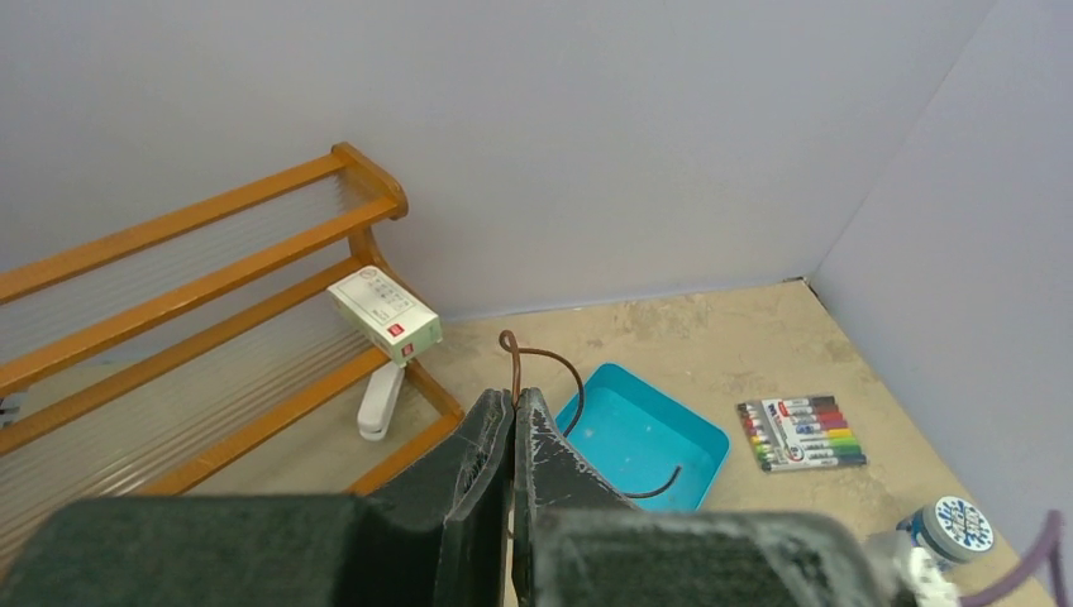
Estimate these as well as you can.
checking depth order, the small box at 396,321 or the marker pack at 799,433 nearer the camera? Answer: The small box
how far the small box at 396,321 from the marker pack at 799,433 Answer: 20.8in
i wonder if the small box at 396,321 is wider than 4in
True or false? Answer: False
